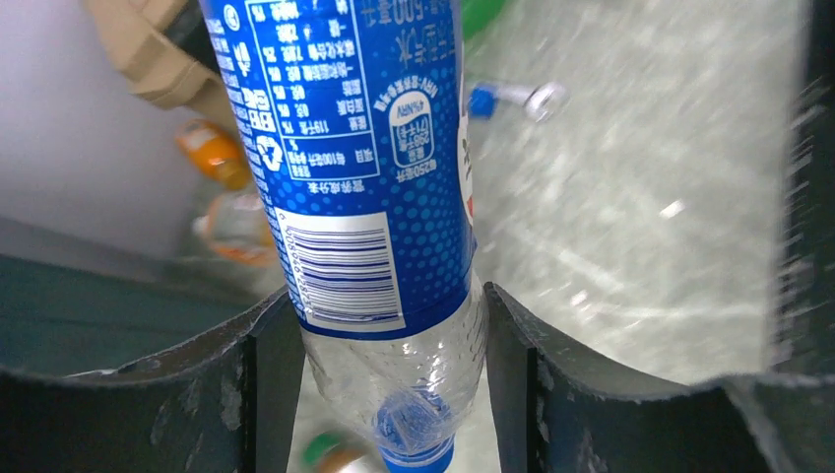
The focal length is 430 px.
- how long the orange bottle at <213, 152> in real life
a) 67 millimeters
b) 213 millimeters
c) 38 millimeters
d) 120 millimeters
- d
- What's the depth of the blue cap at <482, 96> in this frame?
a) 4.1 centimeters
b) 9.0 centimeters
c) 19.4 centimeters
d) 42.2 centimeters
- d
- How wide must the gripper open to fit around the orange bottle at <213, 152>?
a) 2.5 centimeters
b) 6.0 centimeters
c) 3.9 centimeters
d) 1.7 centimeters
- b
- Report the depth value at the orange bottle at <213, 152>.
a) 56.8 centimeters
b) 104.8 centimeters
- a
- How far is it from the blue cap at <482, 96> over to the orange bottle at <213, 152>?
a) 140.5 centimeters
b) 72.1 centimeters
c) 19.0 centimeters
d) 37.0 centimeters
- d
